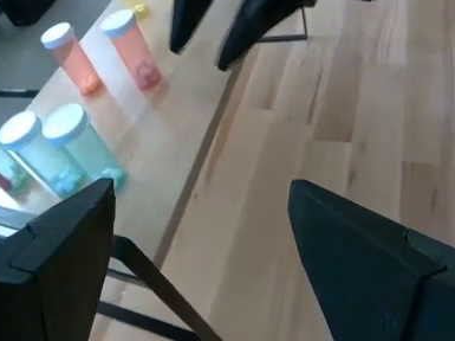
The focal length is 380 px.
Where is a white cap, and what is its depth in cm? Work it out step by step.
Location: (66, 122)
Opposite edges: (49, 140), (81, 108)
Span in pixels = sqrt((81 - 49)^2 + (140 - 108)^2) = 45 px
Physical span: about 2.6 cm
Depth = focal length * physical span / span in pixels = 380 * 2.6 / 45 = 22.0 cm
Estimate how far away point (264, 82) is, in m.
0.49
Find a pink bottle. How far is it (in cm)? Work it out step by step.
Location: (121, 29)
Opposite edges: (112, 13), (157, 83)
Span in pixels = sqrt((157 - 112)^2 + (83 - 13)^2) = 83 px
Physical span: about 6.5 cm
Depth = focal length * physical span / span in pixels = 380 * 6.5 / 83 = 29.8 cm
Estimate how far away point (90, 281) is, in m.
0.08
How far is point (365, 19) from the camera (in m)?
0.50
